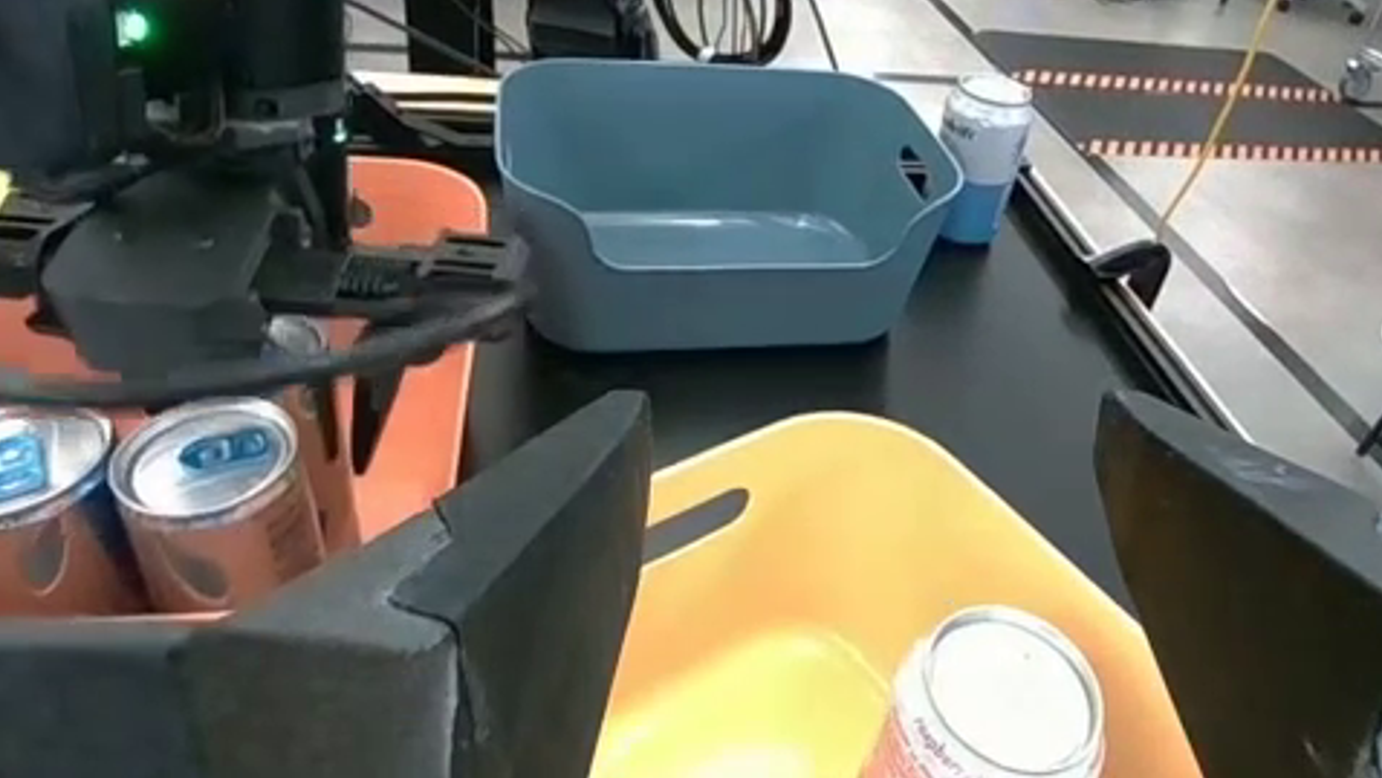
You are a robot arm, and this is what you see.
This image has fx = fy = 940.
Question: If I tell someone standing where the camera is to look right of the silver can near (206, 475) to find the blue-labelled can near (990, 99), is that correct advice?
Answer: Yes.

Question: Is less or more of the silver can near (206, 475) found on the photo's right half than on its left half?
Answer: Less.

Question: Using a heat-style depth colormap where near is light and far is dark, would the silver can near (206, 475) or the blue-labelled can near (990, 99) be the darker patch? Answer the silver can near (206, 475) or the blue-labelled can near (990, 99).
Answer: The blue-labelled can.

Question: With only the camera's flash as light, would the blue-labelled can near (990, 99) receive more flash light than the silver can near (206, 475)?
Answer: No.

